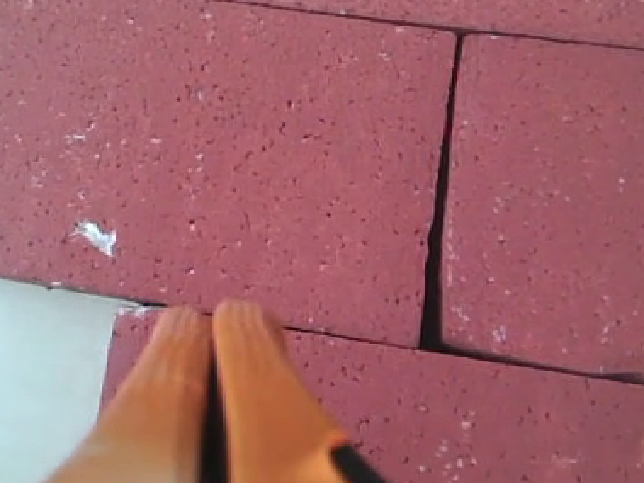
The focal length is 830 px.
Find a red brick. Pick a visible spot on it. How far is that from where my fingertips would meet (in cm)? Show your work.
Where the fingertips would meet: at (217, 367), depth ≈ 12.0 cm
Red brick: at (605, 215), depth ≈ 29.5 cm
Ahead = object depth − fingertip depth = 29.5 − 12.0 = 17.5 cm
Right of the fingertips ≈ 13.5 cm
Down from the fingertips ≈ -0.7 cm
Straight-line distance = √(ahead² + right² + down²) = √(17.5² + 13.5² + (-0.7)²) = 22.1 cm
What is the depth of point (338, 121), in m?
0.31
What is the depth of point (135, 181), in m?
0.31
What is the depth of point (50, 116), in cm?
32.2
